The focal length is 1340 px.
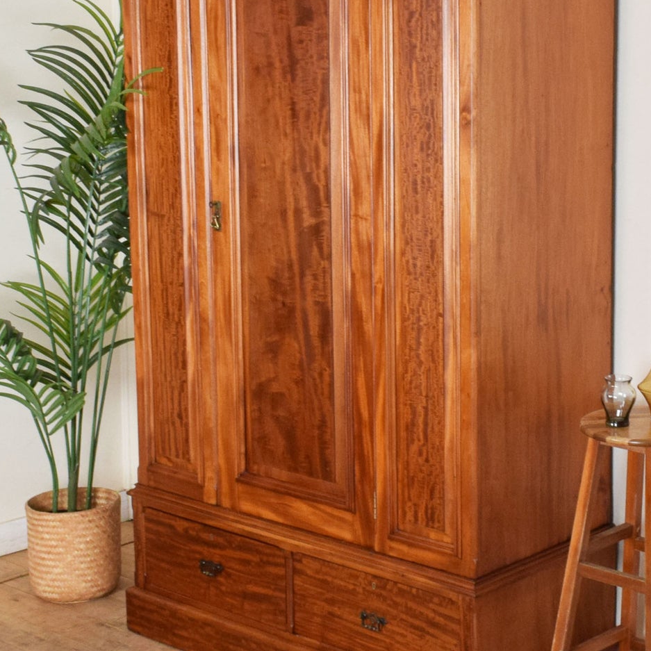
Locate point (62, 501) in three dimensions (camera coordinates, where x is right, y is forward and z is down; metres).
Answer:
(-0.83, 4.30, 0.56)

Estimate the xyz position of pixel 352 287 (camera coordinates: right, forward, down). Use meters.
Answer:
(0.07, 3.22, -0.09)

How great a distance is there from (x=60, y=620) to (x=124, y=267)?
3.47ft

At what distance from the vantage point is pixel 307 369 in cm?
336

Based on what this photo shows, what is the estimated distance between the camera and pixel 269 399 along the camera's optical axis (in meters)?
3.47

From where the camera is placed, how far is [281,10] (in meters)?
3.23

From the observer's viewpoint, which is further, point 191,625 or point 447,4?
point 191,625

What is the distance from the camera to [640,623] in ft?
11.5

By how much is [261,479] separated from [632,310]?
1051 millimetres

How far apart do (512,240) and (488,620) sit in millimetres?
886

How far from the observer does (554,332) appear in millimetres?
3189

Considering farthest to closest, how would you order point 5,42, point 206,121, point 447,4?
point 5,42, point 206,121, point 447,4

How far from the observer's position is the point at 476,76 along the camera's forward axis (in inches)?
114

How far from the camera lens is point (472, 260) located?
9.76ft

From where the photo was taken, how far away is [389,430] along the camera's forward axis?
127 inches

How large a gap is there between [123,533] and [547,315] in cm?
212

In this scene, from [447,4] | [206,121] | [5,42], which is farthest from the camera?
[5,42]

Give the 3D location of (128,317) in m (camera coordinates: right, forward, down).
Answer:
(-0.72, 4.91, -0.03)

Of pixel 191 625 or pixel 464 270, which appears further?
pixel 191 625

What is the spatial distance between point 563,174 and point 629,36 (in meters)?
0.41

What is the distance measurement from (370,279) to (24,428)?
188cm

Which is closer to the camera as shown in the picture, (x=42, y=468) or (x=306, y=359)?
(x=306, y=359)

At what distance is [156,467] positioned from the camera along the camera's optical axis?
12.5 ft
